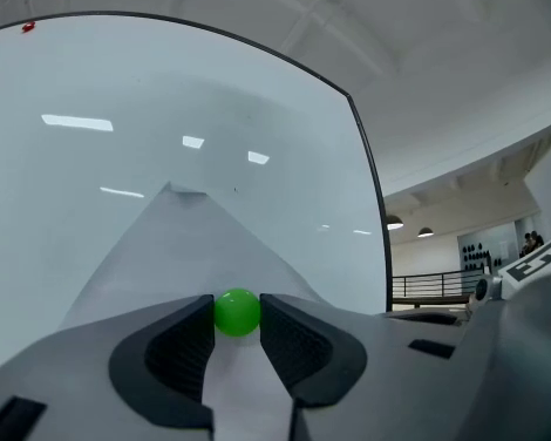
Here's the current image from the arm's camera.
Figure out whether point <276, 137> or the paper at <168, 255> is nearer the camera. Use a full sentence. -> Between the paper at <168, 255> and point <276, 137>, the one more in the foreground is the paper at <168, 255>.
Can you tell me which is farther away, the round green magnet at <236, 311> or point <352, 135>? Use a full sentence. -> Of the round green magnet at <236, 311> and point <352, 135>, the more remote from the camera is point <352, 135>.
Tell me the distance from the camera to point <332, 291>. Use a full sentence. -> The distance from the camera to point <332, 291> comes out to 7.5 inches.
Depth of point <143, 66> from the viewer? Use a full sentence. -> The range from the camera to point <143, 66> is 4.8 inches.
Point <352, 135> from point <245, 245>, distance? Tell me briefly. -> Straight-line distance, point <352, 135> to point <245, 245>: 11.6 inches.
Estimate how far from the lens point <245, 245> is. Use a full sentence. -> Point <245, 245> lies at roughly 5.8 inches from the camera.
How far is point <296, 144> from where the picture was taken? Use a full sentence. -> From where the picture was taken, point <296, 144> is about 8.3 inches away.
